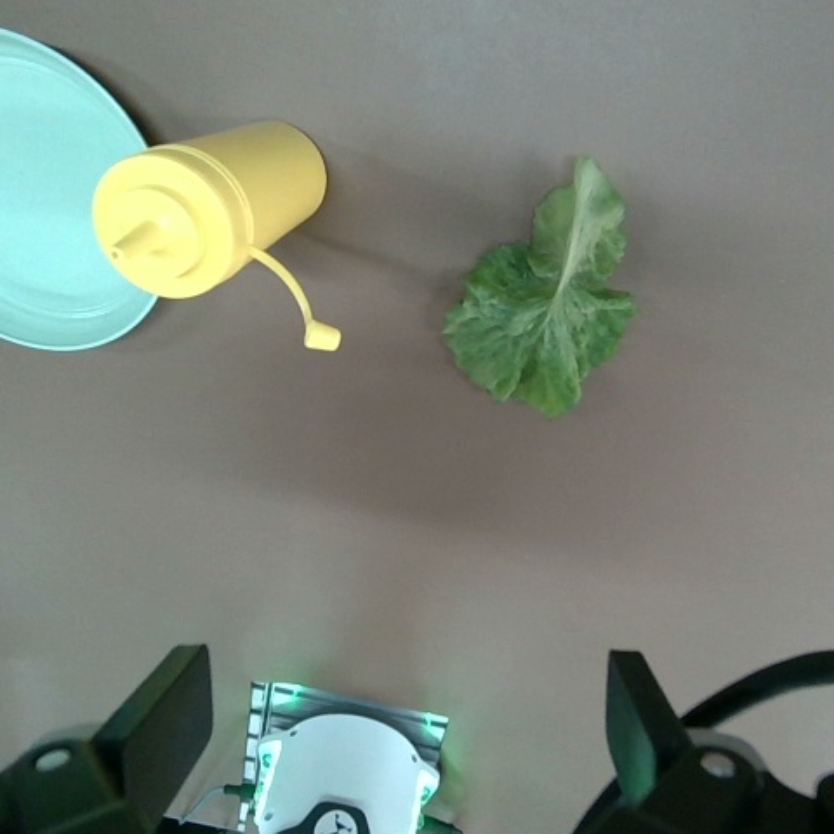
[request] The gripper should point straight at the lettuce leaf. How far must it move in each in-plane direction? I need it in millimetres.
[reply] right: 65 mm; up: 92 mm
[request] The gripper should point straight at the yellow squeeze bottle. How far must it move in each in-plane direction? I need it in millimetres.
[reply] left: 96 mm; up: 134 mm
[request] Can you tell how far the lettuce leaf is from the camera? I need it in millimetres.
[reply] approx. 446 mm
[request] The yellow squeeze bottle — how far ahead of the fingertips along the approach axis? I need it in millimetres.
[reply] approx. 132 mm
